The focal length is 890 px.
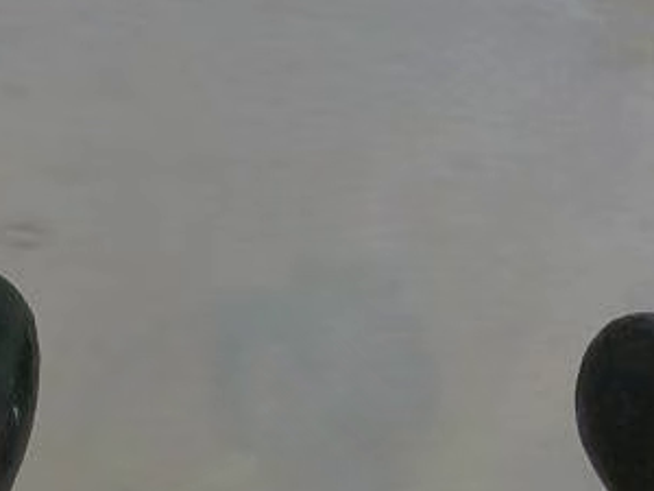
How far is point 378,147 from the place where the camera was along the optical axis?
1.244 feet

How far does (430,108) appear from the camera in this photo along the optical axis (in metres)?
0.377

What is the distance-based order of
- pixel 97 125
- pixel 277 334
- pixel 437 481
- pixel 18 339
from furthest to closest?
pixel 437 481
pixel 277 334
pixel 97 125
pixel 18 339

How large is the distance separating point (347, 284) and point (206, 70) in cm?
12.9

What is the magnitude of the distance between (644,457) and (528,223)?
34.7 cm

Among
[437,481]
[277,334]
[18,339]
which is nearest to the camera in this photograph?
[18,339]

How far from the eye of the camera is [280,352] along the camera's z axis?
42.8cm

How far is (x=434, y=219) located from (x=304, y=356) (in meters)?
0.093

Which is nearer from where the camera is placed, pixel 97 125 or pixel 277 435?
pixel 97 125

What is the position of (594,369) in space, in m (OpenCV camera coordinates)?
(0.031, 0.014, 0.105)

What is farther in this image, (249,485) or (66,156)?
(249,485)

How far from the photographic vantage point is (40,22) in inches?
12.01

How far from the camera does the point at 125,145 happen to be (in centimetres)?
34.1

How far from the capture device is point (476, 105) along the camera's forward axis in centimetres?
38.3

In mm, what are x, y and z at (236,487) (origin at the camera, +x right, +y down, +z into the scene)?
(-49, 131, 473)

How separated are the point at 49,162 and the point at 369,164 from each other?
133 millimetres

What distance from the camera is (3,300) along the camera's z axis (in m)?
0.094

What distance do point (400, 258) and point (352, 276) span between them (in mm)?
24

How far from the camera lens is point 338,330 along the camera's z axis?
0.431 metres

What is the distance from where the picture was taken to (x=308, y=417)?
46.0cm

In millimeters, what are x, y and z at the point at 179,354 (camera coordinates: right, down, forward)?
(-69, 51, 409)

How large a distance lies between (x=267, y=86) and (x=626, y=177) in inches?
7.45

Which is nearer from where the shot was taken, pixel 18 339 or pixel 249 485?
pixel 18 339
